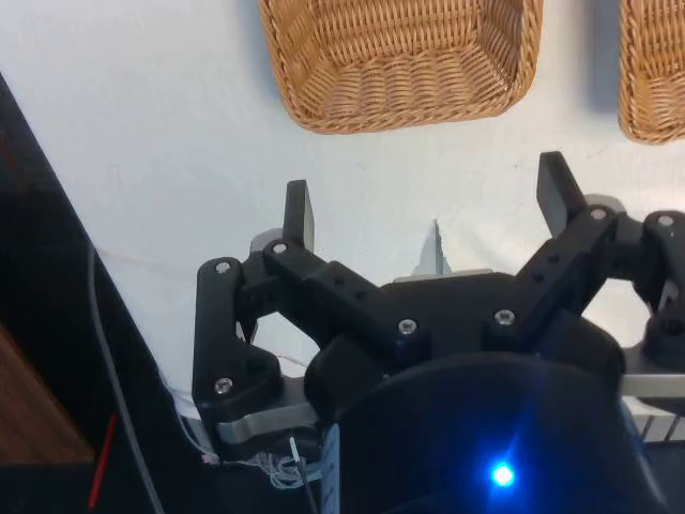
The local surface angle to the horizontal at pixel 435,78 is 69°.
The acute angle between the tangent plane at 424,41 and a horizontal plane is 3°.
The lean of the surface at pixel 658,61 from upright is 84°.
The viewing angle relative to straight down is 45°.
